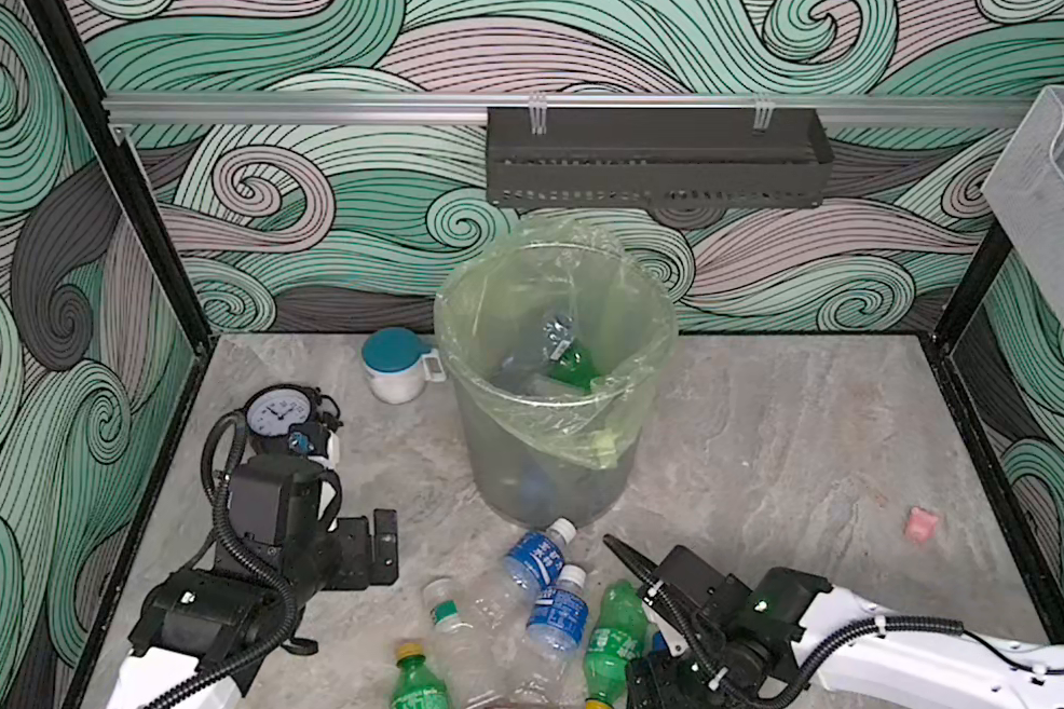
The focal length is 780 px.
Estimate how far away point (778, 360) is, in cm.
120.9
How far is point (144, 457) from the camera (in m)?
1.109
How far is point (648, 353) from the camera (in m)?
0.834
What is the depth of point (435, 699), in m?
0.823
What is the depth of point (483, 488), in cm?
104.5
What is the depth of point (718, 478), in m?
1.066
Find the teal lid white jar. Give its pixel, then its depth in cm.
(398, 366), 109.3 cm
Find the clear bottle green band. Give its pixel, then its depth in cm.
(471, 658), 89.4 cm
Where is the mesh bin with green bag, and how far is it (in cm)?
(562, 457), 84.5 cm
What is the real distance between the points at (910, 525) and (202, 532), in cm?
90.8
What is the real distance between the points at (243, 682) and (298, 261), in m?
0.768
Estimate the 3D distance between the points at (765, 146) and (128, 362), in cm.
88.7
